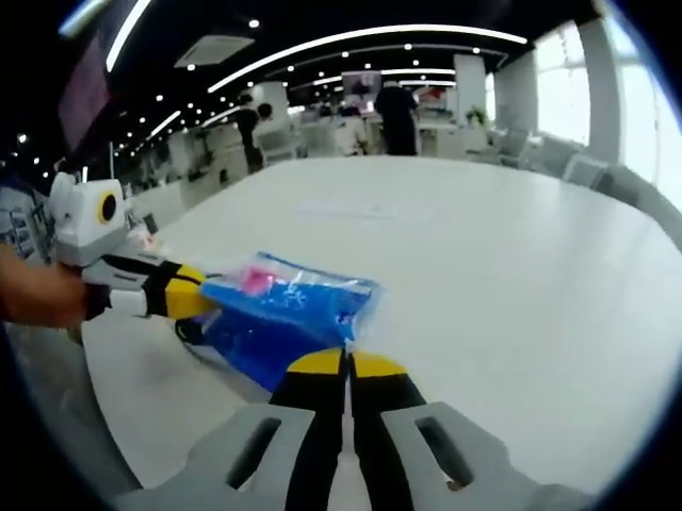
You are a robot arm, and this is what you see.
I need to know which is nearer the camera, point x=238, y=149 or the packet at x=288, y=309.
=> the packet at x=288, y=309
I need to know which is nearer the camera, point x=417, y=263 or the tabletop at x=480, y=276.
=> the tabletop at x=480, y=276
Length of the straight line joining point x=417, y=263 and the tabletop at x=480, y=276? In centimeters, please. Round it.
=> 9 centimeters
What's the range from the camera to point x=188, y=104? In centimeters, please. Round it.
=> 365 centimeters
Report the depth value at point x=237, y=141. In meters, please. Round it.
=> 4.54 meters
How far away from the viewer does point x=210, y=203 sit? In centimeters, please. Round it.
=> 73 centimeters
